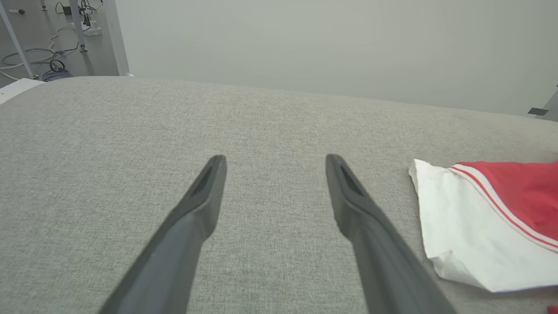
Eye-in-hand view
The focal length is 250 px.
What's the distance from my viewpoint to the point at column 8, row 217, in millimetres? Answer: 171 mm
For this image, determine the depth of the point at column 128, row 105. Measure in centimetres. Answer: 30.0 cm
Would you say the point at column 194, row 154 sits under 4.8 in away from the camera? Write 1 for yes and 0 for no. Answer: 0
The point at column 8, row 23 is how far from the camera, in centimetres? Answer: 83.9 cm
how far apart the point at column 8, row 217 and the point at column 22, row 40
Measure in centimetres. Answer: 183.2 cm
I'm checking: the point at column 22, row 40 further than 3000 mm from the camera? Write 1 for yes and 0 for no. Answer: 0
